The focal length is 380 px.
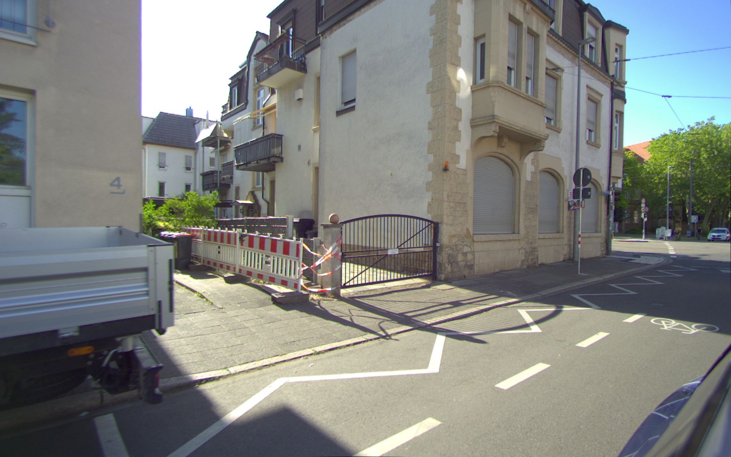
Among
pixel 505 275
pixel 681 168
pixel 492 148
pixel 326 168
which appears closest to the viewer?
pixel 505 275

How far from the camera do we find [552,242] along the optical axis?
47.7 feet

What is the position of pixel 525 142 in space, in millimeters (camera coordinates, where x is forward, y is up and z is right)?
(12247, 2554, 5340)

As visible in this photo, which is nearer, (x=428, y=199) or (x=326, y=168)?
(x=428, y=199)

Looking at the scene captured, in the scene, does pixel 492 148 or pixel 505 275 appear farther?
pixel 492 148

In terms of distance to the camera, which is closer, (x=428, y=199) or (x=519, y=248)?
(x=428, y=199)

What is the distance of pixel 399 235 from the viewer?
36.2ft

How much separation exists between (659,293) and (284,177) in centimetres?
1395

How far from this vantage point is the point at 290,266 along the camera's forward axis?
7.45 m

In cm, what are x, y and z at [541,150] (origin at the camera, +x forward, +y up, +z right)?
(1364, 255, 652)

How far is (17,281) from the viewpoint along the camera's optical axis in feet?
6.11

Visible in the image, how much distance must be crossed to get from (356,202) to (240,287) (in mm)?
5848

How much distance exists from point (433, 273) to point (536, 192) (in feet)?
18.7

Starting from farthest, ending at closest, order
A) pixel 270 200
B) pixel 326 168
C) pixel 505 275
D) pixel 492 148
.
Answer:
1. pixel 270 200
2. pixel 326 168
3. pixel 492 148
4. pixel 505 275

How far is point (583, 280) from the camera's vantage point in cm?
1019

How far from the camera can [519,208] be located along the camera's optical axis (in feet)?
40.7

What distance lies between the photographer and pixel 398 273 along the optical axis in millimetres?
9071

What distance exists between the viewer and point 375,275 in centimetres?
995

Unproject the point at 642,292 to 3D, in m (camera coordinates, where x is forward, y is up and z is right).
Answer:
(8.39, -1.46, 6.27)

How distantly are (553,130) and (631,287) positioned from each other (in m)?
7.28

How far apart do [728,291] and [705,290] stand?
0.48 m

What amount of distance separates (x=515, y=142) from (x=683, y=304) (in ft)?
21.2

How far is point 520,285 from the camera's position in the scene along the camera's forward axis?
9293 millimetres
